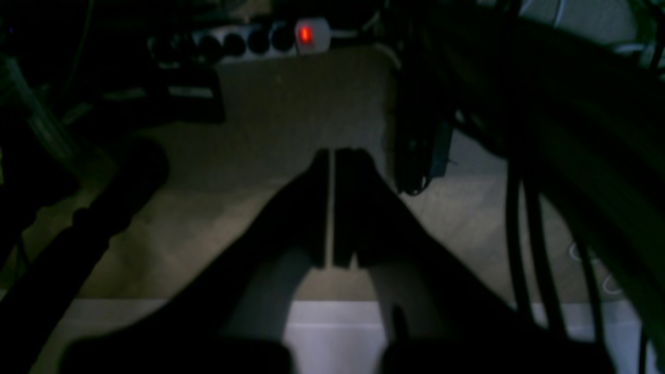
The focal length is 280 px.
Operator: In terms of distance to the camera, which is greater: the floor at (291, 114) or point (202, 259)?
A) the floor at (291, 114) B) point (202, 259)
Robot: B
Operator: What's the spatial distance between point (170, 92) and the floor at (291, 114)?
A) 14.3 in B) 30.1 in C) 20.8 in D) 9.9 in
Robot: D
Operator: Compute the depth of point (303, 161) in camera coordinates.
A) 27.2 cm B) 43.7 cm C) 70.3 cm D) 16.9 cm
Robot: C
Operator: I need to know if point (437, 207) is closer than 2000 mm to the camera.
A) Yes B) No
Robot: A
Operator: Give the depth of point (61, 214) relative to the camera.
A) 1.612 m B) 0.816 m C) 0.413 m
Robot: B
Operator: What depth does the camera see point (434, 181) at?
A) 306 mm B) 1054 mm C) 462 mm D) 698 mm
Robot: D
